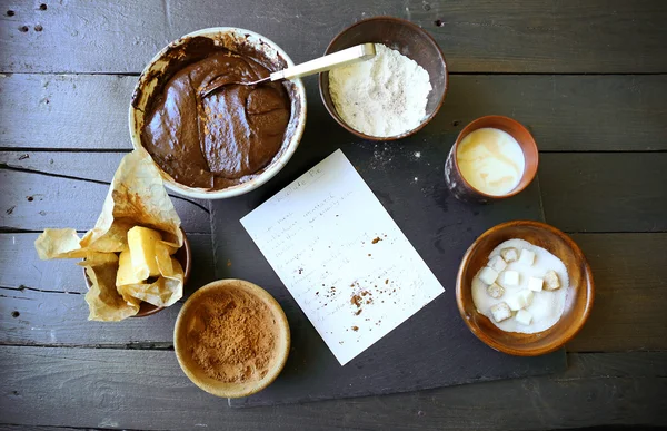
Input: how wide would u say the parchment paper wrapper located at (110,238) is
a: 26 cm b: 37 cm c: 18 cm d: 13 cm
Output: c
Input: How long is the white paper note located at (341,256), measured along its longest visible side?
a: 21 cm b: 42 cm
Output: a
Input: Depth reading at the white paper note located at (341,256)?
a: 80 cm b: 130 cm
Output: a
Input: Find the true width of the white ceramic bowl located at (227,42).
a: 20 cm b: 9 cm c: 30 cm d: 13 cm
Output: a
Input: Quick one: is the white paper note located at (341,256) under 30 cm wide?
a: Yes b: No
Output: a
